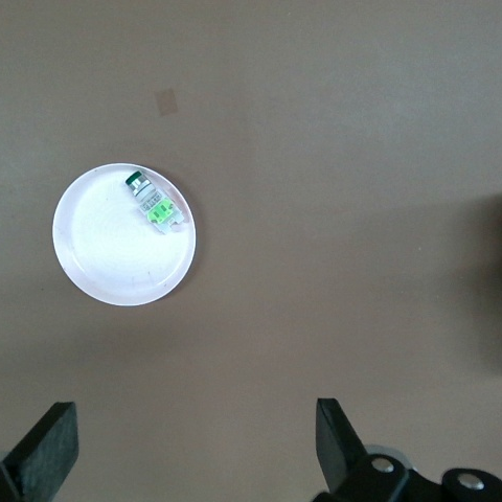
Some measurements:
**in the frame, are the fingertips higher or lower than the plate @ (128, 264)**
lower

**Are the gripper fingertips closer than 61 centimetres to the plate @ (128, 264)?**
yes

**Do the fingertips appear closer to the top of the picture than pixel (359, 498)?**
yes

